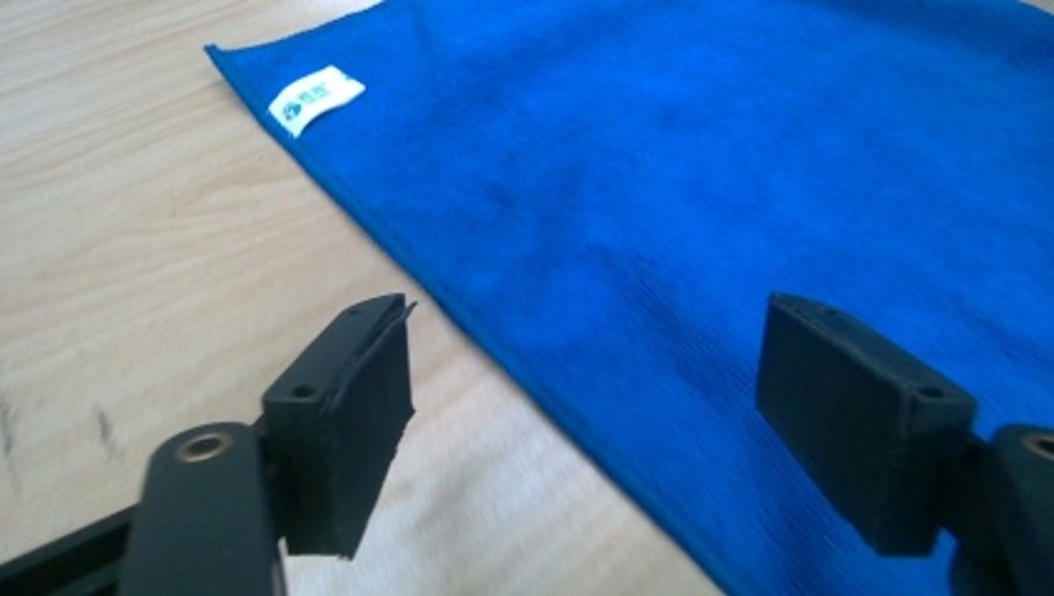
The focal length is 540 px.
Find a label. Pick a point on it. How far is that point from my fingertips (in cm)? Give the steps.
Where the fingertips would meet: at (573, 333), depth ~ 11.4 cm
Label: at (319, 93), depth ~ 21.0 cm
Ahead = object depth - fingertip depth = 21.0 - 11.4 = 9.6 cm
Right of the fingertips ~ -9.1 cm
Down from the fingertips ~ -8.8 cm
Straight-line distance = sqrt(ahead**2 + right**2 + down**2) = sqrt(9.6**2 + (-9.1)**2 + (-8.8)**2) = 15.9 cm
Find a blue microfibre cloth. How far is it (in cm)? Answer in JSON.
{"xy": [620, 165], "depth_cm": 19.3}
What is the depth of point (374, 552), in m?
0.13
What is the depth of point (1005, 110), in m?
0.22
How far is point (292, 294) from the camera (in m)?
0.17
